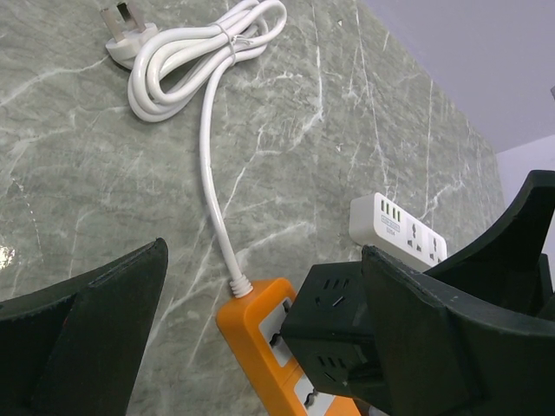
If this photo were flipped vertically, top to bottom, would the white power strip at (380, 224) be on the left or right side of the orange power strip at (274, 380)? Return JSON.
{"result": "right"}
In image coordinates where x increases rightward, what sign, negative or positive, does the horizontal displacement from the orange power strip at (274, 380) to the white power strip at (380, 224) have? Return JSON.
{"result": "positive"}
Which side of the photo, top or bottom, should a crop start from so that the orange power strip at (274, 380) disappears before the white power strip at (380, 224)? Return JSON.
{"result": "bottom"}
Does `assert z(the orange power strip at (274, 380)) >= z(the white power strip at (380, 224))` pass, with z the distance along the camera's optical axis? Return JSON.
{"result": "no"}
